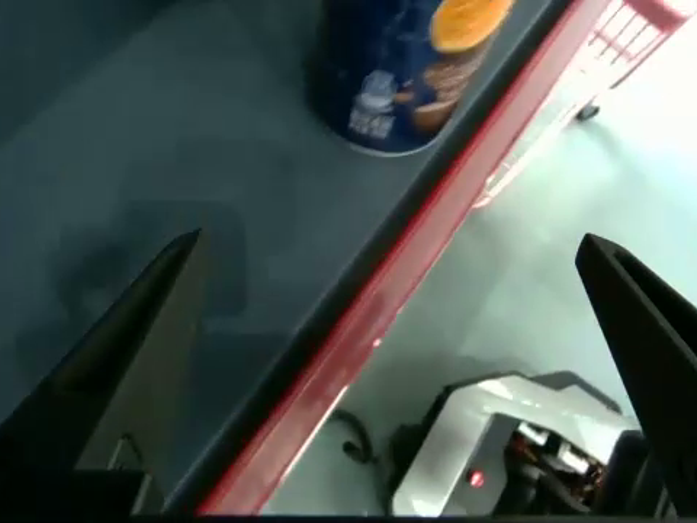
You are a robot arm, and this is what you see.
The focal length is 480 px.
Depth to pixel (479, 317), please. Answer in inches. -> Roughly 48.8 in.
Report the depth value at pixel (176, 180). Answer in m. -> Roughly 0.197 m.
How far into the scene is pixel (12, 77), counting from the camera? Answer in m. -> Roughly 0.203 m.
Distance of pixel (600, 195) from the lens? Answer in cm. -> Roughly 139.3 cm.
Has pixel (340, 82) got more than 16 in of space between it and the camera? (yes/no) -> No.
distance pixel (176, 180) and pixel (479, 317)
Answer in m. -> Roughly 1.137 m.
